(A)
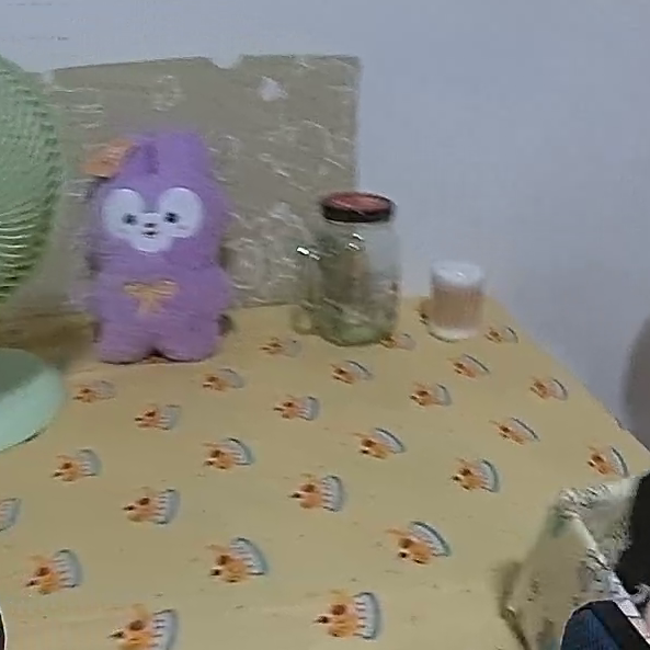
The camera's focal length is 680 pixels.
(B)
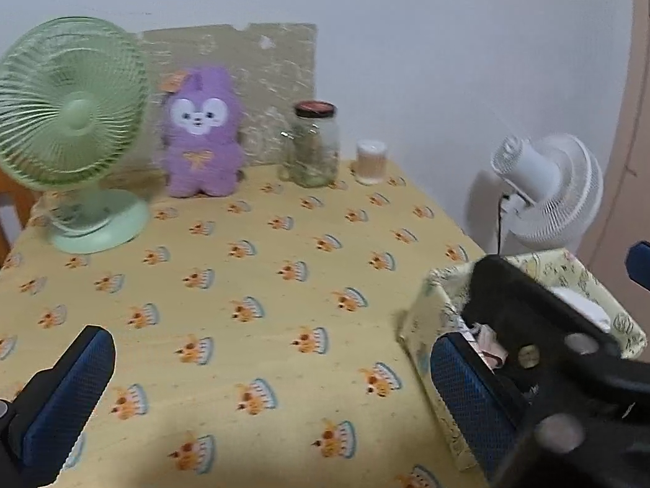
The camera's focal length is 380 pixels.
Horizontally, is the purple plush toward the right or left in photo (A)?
left

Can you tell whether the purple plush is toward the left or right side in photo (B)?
left

